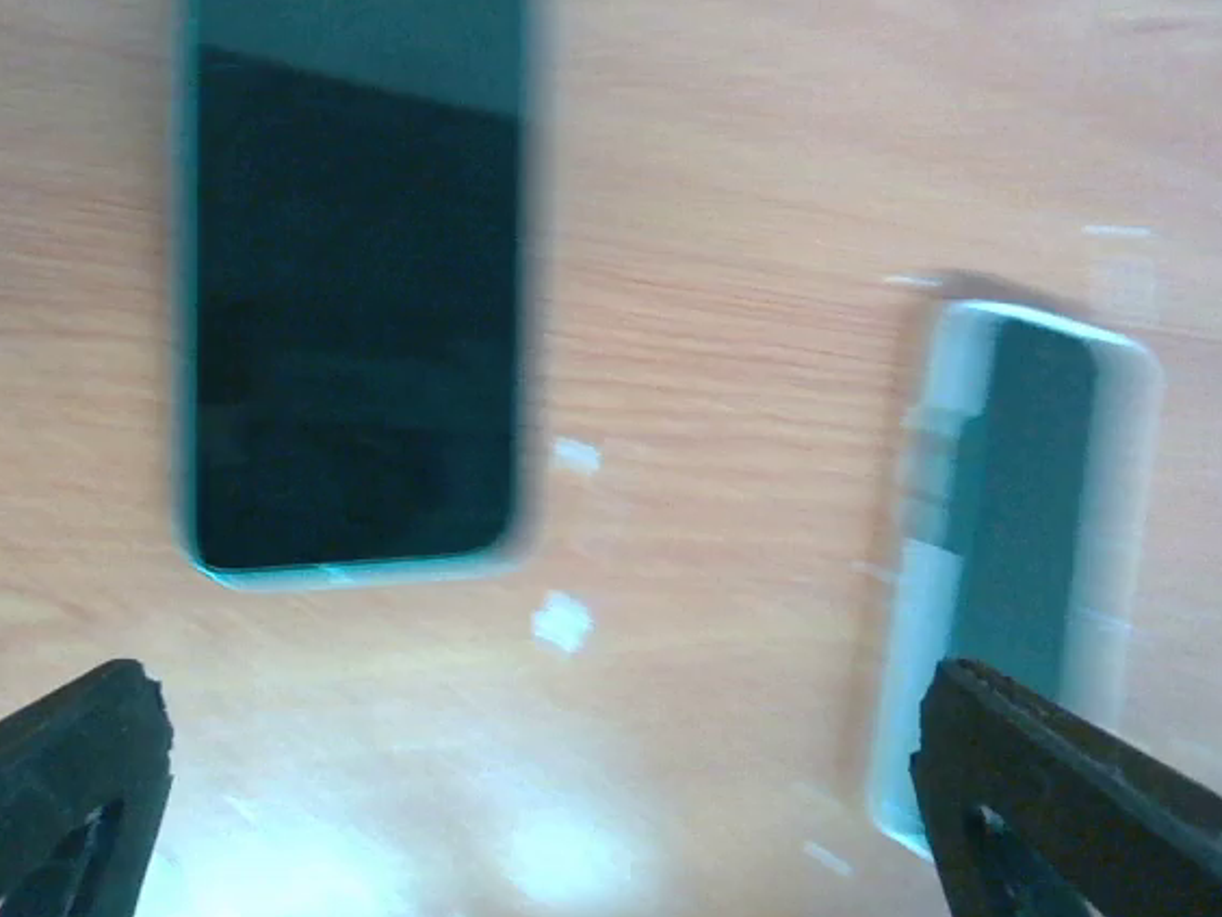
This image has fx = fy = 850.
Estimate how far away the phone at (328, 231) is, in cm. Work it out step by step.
True span ≈ 7.8 cm
Opposite edges: (176, 231), (527, 231)
Apparent span = 527 - 176 = 351 px
Depth = focal length × true span / apparent span = 850 × 7.8 / 351 = 18.9 cm
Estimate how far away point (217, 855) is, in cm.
17.5
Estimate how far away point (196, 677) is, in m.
0.173
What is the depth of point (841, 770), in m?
0.248
